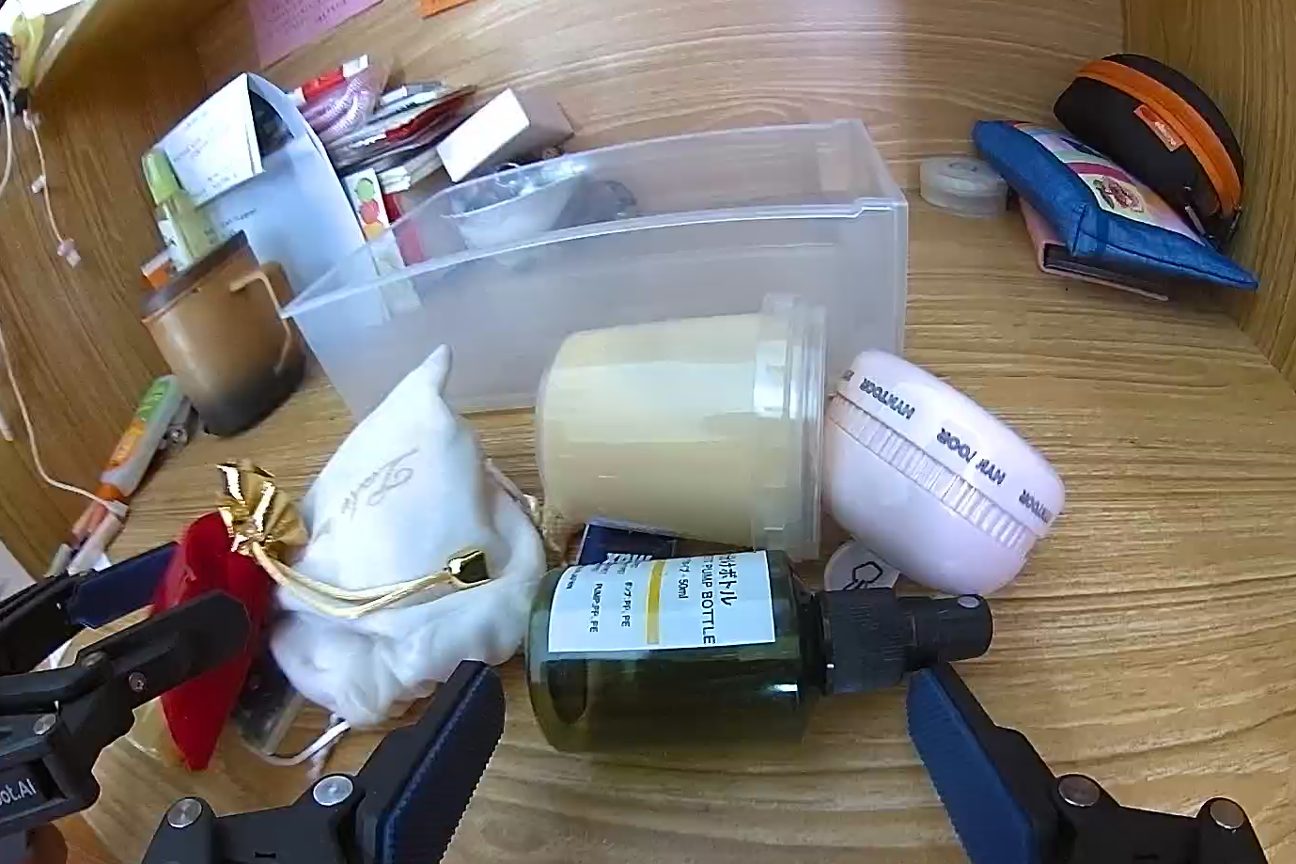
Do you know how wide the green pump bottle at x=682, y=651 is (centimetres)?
3.6 cm.
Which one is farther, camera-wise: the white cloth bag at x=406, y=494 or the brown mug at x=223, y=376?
The brown mug.
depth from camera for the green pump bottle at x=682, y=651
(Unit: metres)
0.101 m.
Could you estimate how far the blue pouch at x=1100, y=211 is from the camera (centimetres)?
19.5 cm.
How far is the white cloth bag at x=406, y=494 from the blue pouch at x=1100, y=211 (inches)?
11.9 in.
